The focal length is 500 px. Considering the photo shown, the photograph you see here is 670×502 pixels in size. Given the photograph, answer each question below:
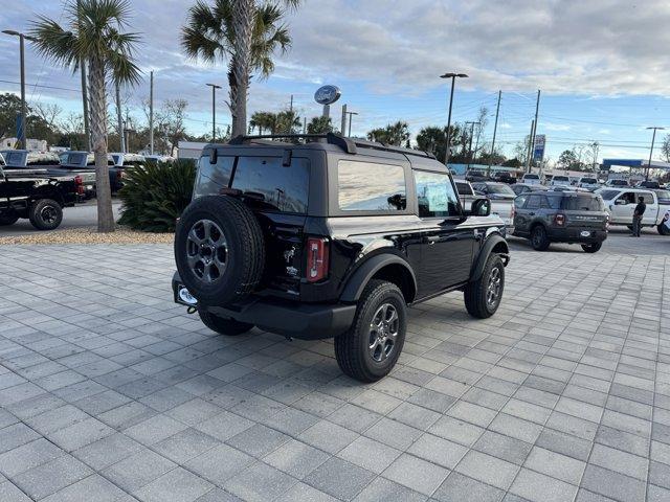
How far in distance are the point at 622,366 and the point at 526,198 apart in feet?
34.9

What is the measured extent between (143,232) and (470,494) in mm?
10744

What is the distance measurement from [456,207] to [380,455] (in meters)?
3.19

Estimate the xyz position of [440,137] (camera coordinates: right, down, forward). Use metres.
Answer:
(11.64, -12.57, 55.50)

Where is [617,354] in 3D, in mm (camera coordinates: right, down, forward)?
(2941, 1075, 5227)

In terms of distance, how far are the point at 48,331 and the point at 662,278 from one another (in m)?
10.7

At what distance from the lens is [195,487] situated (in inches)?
107

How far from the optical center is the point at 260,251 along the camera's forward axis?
3.61 meters

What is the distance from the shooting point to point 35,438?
3.12 meters

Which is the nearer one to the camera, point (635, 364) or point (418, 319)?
point (635, 364)

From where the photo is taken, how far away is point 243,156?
4.12m

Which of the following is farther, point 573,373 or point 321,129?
point 321,129

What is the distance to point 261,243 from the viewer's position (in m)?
3.62

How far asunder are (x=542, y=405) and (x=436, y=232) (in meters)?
1.82

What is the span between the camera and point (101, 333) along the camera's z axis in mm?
5070

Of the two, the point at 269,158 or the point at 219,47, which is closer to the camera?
the point at 269,158

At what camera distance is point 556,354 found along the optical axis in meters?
5.13

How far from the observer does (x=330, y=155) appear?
3.74 meters

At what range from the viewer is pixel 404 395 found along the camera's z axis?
13.0 feet

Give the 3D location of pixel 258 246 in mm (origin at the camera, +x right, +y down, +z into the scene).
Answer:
(-551, -34, 3592)

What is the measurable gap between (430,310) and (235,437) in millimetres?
3821

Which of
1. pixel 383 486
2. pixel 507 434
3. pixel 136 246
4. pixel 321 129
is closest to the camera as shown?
pixel 383 486

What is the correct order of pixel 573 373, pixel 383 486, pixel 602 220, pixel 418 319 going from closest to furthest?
pixel 383 486 → pixel 573 373 → pixel 418 319 → pixel 602 220
